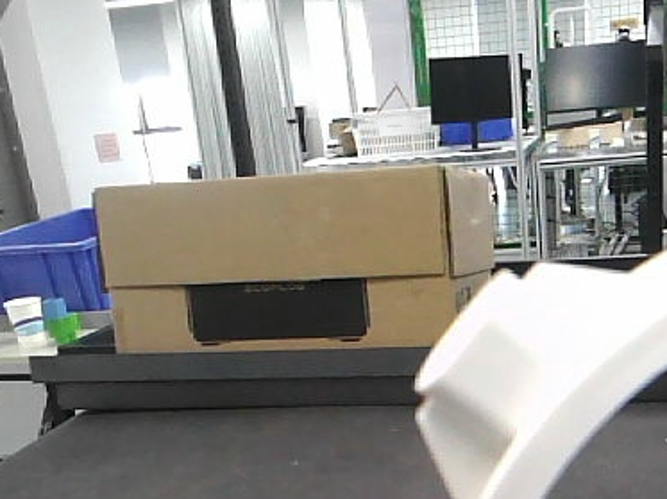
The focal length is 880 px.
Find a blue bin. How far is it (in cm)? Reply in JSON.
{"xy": [43, 258], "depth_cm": 171.9}
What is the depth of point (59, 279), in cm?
172.5
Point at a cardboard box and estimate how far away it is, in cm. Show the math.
Pixel: (354, 258)
Opposite edges: (106, 273), (492, 251)
Span in the image = √((492 - 106)² + (273 - 251)²) = 387 px
True span ≈ 49.3 cm
Depth = focal length · true span / span in the image = 880 · 49.3 / 387 = 112.1 cm
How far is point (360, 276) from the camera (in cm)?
105.4
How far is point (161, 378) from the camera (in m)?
1.122
